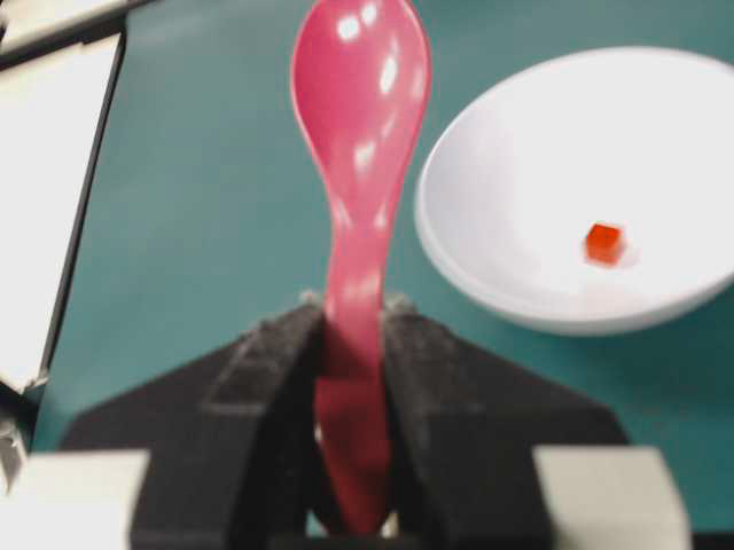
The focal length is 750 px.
Of the bowl at (x=539, y=229) and the spoon at (x=361, y=103), the one nearer the lens is the spoon.
The camera depth at point (x=721, y=378) is 31.2 cm.
Comparing point (x=557, y=199) and point (x=62, y=228), the smaller distance from the camera belongs to point (x=557, y=199).
Point (x=372, y=355) sits 14.7 cm from the camera.
The vector from the bowl at (x=539, y=229) to the spoon at (x=361, y=103) has a length of 21.7 cm.
From the viewpoint of this photo, point (x=84, y=159) is 57.2 cm away.
Looking through the camera, point (x=579, y=85) is about 36.5 cm away.
